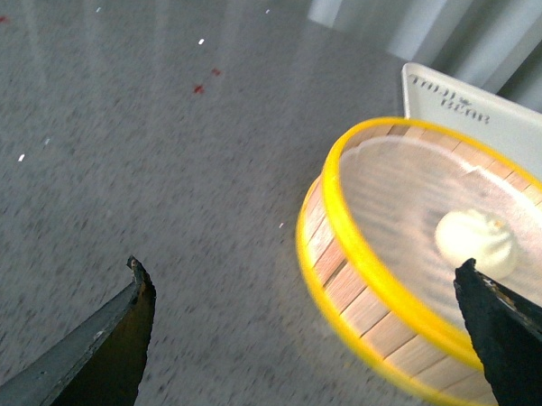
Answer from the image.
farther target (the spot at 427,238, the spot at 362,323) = the spot at 427,238
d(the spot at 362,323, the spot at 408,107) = 354 millimetres
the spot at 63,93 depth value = 319 millimetres
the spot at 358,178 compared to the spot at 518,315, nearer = the spot at 518,315
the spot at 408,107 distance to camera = 477 millimetres
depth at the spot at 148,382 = 185 millimetres
